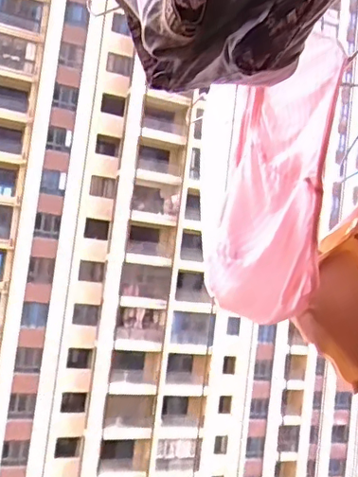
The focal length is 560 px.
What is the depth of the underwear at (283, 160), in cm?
56.5
